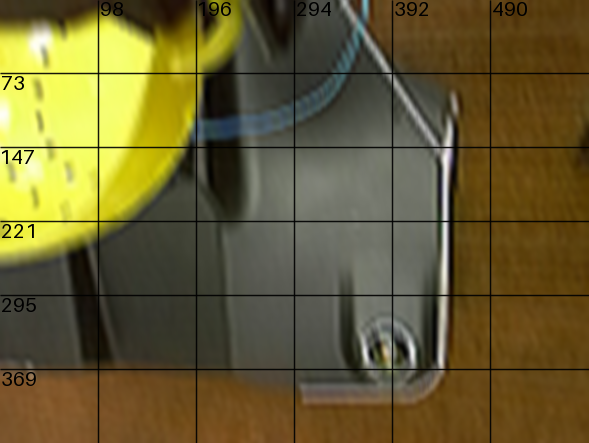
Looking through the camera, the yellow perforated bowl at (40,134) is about 15 centimetres away.
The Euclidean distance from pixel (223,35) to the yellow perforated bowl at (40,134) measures 8 centimetres.
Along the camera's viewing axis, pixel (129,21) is 12 centimetres out.
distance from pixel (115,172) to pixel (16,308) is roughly 52 centimetres
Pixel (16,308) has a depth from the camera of 54 centimetres.
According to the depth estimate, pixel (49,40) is 15 centimetres from the camera.
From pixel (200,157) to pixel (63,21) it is 35 centimetres.
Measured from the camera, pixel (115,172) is 12 centimetres away.
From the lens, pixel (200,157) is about 43 centimetres away.
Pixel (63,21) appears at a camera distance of 9 centimetres.
